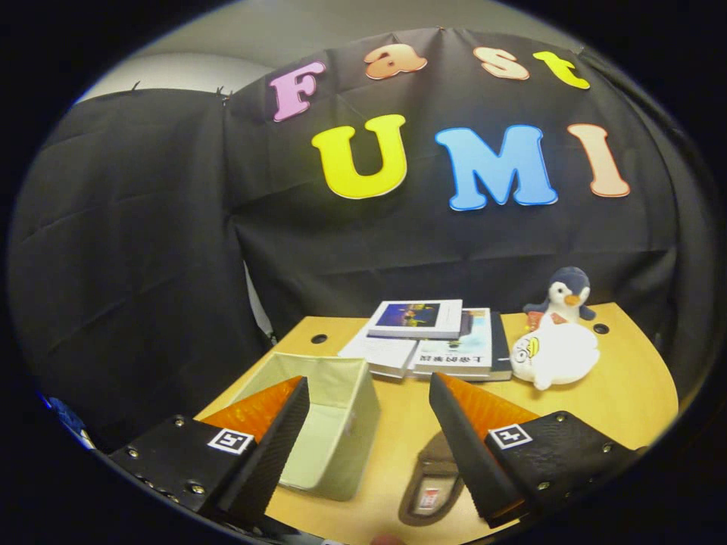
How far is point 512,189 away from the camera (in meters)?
0.613

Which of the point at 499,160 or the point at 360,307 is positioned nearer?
the point at 499,160

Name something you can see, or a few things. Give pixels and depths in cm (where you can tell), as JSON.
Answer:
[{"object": "storage box", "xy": [332, 409], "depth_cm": 42.5}, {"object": "shoe", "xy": [429, 484]}, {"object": "plush penguin", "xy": [564, 294], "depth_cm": 40.1}, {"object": "white plush toy", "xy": [555, 351], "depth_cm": 33.9}, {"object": "bench", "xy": [400, 446], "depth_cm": 31.7}]

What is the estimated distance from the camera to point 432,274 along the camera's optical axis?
78.9cm

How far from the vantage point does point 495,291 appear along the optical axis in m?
0.728

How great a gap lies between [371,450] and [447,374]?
230 mm

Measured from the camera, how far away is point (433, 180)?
2.284 feet

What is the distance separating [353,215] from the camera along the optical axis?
820 millimetres

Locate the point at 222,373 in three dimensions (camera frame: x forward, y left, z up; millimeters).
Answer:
(869, 618, -495)

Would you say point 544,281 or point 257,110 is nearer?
point 544,281

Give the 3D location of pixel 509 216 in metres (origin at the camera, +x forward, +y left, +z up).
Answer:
(0.643, -0.439, 0.201)

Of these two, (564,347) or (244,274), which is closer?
(564,347)

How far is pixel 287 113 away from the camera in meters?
0.772

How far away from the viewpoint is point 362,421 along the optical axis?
0.301 m

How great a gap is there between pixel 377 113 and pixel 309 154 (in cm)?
29.5

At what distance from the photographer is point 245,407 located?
0.097m

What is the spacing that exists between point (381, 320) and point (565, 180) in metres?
0.742

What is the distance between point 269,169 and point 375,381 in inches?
36.50
